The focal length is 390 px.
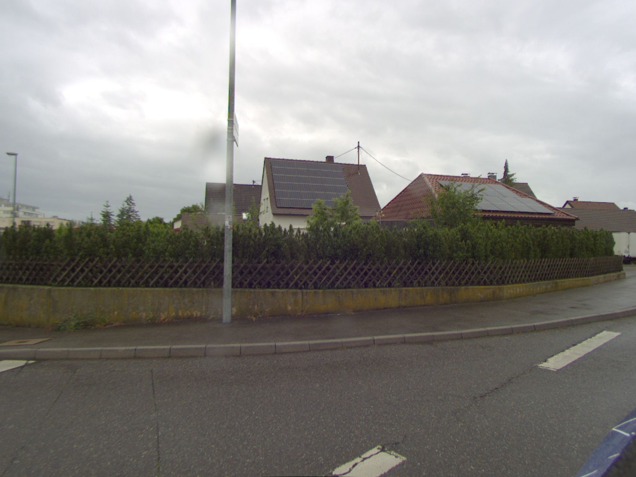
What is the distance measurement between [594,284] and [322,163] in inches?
976

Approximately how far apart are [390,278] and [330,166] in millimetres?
27018

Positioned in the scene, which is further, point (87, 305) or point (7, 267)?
point (7, 267)

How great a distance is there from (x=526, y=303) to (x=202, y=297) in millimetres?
6972

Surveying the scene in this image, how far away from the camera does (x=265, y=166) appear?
33.8m

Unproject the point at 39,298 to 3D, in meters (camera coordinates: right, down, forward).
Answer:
(-5.53, 1.14, 7.71)

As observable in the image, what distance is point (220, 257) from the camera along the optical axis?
25.9 feet

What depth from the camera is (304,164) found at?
3389 cm

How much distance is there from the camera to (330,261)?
8.01 meters

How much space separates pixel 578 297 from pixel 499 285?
2.06 meters

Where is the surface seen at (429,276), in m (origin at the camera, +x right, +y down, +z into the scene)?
(2.49, 0.82, 8.90)

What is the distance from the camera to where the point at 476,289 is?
9.14 meters

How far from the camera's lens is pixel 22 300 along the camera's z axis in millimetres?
7873

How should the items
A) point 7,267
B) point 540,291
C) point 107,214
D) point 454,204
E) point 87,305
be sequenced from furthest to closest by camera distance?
1. point 107,214
2. point 454,204
3. point 540,291
4. point 7,267
5. point 87,305

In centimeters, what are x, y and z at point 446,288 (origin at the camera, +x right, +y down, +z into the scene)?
(287, 107, 889)

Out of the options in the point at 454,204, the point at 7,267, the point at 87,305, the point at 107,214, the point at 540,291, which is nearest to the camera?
the point at 87,305

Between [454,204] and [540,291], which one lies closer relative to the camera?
[540,291]

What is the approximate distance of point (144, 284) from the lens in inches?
320

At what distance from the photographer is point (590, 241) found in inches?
535

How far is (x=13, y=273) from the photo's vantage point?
8.08m

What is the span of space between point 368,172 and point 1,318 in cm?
3043

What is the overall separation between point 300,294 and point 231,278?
1392 millimetres
